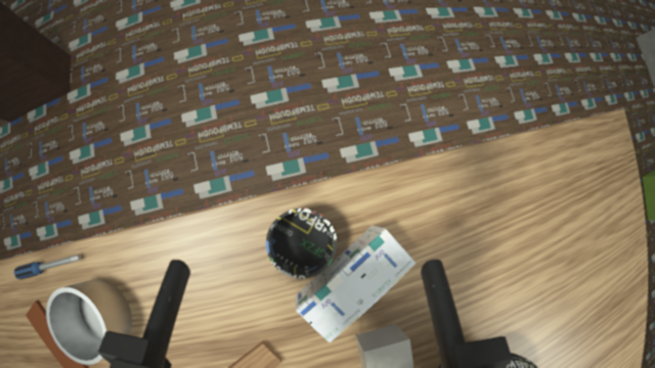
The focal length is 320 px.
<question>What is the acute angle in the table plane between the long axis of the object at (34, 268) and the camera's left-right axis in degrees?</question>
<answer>16 deg</answer>
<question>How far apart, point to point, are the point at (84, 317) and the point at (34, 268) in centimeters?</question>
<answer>7.1 centimeters</answer>
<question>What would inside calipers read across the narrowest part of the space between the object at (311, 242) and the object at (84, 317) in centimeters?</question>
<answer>14.1 centimeters</answer>
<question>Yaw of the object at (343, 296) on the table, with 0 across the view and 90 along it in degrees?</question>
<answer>42 deg</answer>
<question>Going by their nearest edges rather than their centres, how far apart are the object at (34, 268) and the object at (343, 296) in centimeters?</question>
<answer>20.0 centimeters</answer>
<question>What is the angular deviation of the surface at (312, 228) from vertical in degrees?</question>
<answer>90 deg</answer>
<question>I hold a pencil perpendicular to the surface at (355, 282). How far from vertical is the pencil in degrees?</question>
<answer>0 deg</answer>
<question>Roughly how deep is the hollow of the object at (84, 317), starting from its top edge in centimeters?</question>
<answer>4.5 centimeters</answer>
